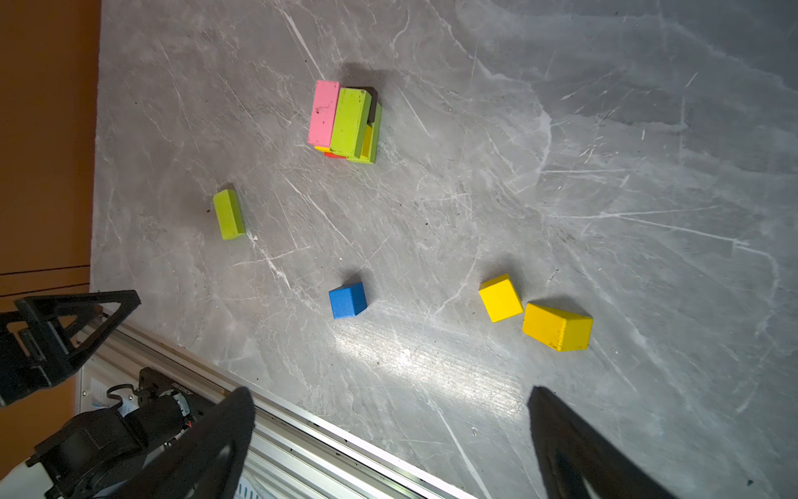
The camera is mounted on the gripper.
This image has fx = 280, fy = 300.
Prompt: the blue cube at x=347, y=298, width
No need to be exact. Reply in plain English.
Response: A grasp on the blue cube at x=347, y=298 requires a jaw opening of about 4 cm.

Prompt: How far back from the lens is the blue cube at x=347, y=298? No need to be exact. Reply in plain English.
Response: From the viewpoint of this photo, the blue cube at x=347, y=298 is 31 cm away.

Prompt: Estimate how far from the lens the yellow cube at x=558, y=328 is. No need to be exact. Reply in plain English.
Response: The distance between the lens and the yellow cube at x=558, y=328 is 24 cm.

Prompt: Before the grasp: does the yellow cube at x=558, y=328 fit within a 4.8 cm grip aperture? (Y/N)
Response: Y.

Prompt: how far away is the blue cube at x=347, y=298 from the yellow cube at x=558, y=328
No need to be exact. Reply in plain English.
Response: The direct distance between the yellow cube at x=558, y=328 and the blue cube at x=347, y=298 works out to 20 cm.

